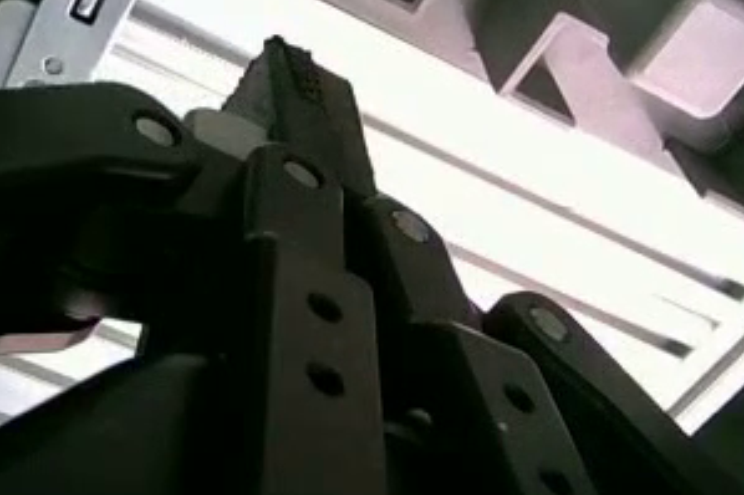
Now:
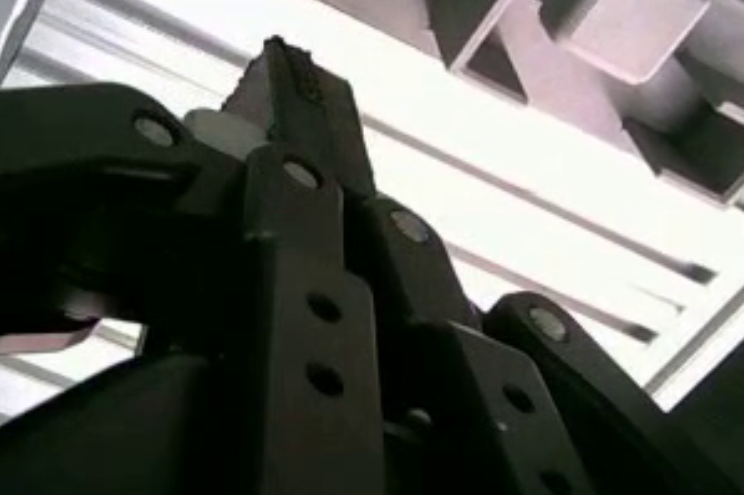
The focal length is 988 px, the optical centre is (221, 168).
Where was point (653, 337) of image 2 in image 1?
[688, 351]
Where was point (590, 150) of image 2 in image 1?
[633, 171]
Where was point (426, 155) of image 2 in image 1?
[466, 173]
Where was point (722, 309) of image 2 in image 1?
out of view
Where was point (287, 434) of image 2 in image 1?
on the gripper
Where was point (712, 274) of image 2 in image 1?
out of view
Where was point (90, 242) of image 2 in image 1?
on the gripper
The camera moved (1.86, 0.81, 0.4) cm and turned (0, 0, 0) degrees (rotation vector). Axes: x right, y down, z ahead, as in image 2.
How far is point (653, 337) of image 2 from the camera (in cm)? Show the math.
Same point in image 1: (688, 351)
Lens distortion: small
Without the rotation = (688, 351) rotated by (0, 0, 0) degrees = (688, 351)
Parallax in x = 688 - 653 = 35 px
Pixels from centre = 688 - 221 = 467 px
Depth = (focal length · move right - pixels from centre · move ahead) / parallax = (988 · 1.86 - 467 · 0.4) / 35 = (1837.68 - 186.8) / 35 = 1650.88 / 35 = 47.2 cm
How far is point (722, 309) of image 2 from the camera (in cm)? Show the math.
Same point in image 1: out of view, so can't triangulate
Estimated depth ≈ 45.5 cm
